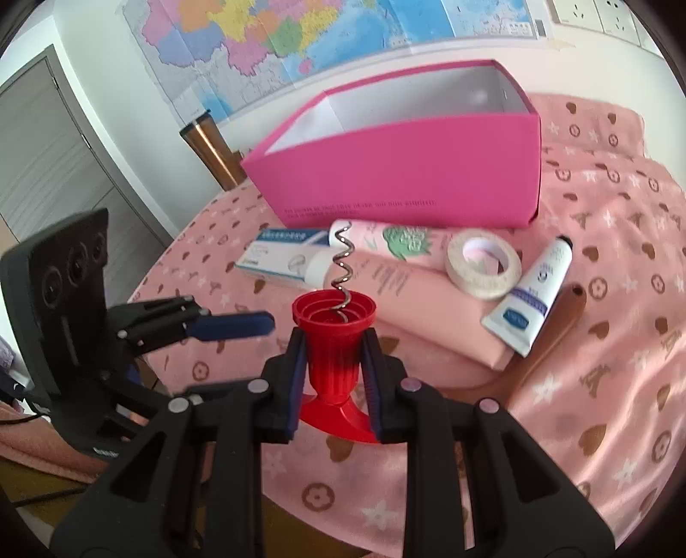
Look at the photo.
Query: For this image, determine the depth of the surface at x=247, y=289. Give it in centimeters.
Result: 28.4
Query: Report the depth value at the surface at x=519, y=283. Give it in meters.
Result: 0.142
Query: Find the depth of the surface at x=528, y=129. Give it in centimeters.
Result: 12.0
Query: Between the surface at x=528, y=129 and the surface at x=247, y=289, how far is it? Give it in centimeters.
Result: 30.1
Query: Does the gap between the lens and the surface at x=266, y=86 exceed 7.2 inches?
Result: yes
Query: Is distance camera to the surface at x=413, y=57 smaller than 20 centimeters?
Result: no
